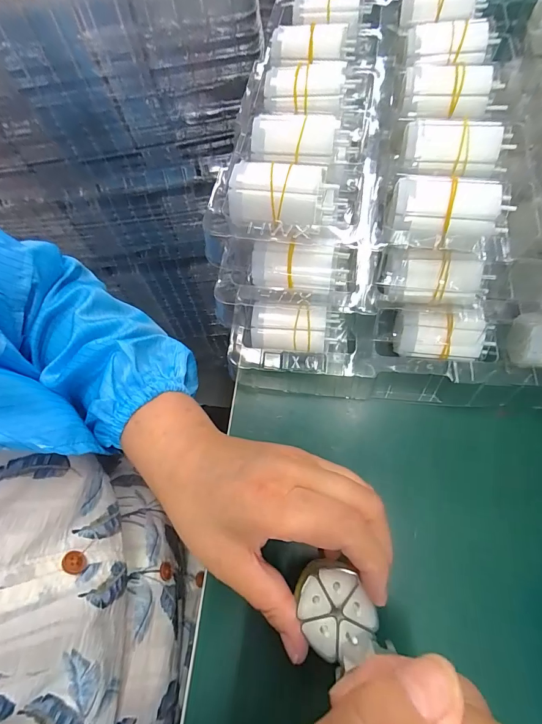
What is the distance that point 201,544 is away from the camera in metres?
0.192

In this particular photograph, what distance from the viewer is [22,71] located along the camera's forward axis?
36.5 centimetres

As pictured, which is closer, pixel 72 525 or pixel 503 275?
pixel 72 525

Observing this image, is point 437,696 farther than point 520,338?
No

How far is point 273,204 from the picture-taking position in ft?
0.722

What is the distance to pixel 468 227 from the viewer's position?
0.207m

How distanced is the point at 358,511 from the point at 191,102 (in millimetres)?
446

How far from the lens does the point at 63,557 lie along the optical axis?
0.643 feet

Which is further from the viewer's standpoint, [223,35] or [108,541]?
[223,35]

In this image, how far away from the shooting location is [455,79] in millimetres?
243

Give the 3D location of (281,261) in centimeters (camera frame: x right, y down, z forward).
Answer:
(0.7, -6.9, 25.1)

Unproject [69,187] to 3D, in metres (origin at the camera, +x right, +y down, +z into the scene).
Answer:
(-0.270, -0.233, 0.491)

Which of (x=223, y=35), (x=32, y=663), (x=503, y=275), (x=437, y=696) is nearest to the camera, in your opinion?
(x=437, y=696)

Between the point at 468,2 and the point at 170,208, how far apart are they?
396mm

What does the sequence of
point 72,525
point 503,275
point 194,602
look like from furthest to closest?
point 194,602 > point 503,275 > point 72,525

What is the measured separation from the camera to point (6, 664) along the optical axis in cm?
14.5

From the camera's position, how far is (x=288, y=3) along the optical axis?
1.069 ft

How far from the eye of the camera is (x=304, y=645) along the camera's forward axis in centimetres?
17.9

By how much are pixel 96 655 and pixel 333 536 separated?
13.3 centimetres

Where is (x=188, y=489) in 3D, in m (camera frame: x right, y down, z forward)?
(-0.045, 0.069, 0.198)

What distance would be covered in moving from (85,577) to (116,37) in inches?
17.95

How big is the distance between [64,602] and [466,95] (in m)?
0.384

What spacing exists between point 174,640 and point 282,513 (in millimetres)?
170
